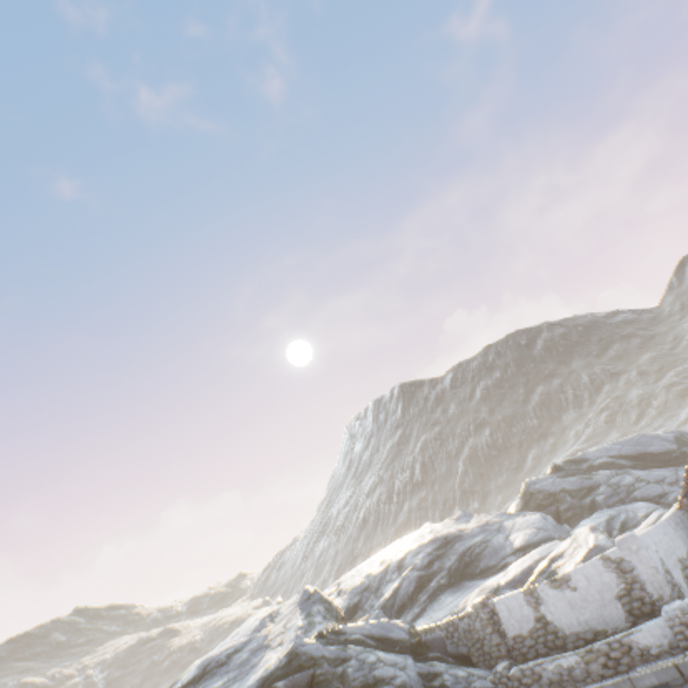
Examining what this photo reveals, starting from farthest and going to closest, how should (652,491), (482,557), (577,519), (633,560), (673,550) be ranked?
(577,519) > (652,491) > (482,557) > (673,550) > (633,560)

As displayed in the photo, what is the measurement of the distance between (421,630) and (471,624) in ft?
11.2

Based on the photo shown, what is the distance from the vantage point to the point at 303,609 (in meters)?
27.7

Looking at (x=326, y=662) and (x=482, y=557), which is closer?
(x=326, y=662)

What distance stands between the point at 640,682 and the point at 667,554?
4.24 m

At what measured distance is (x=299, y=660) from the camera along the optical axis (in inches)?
814

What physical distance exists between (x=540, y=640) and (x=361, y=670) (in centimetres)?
640

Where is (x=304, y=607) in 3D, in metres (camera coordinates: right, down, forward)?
(-1.95, 13.24, 27.86)

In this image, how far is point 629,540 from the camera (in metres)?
17.8

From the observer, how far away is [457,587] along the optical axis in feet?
96.4

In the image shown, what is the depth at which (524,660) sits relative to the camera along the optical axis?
64.5 feet

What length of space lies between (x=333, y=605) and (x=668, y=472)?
23.7m

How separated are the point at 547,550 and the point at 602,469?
14689 millimetres

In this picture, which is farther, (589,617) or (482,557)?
(482,557)

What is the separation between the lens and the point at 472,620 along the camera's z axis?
69.5ft

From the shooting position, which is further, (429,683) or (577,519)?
(577,519)

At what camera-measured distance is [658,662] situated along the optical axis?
16.2 metres

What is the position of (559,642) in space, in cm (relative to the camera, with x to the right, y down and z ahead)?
(743, 1022, 1899)

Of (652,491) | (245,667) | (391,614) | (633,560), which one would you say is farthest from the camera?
(652,491)

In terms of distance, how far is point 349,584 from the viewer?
115ft

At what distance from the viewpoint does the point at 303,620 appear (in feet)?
86.1

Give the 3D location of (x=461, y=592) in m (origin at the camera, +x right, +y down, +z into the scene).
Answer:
(6.06, 12.72, 28.27)

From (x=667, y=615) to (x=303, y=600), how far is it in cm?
1762
